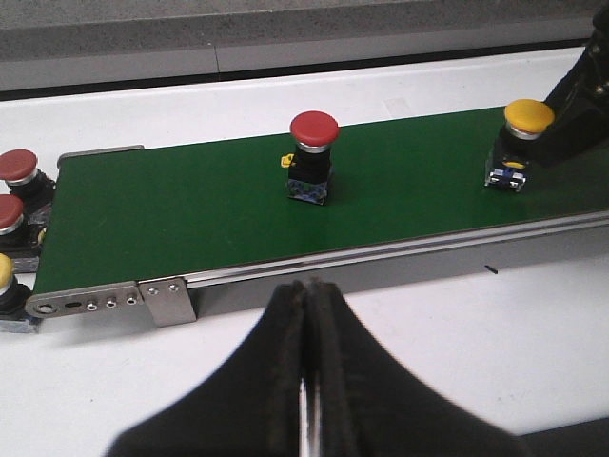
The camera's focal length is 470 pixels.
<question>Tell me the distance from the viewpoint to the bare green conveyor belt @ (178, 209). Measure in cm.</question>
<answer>40cm</answer>
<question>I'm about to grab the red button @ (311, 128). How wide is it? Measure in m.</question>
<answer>0.04m</answer>
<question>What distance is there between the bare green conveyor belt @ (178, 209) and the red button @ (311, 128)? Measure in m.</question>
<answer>0.14m</answer>
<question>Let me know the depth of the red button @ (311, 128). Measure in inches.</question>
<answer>14in</answer>
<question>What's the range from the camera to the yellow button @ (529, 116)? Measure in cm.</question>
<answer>37cm</answer>
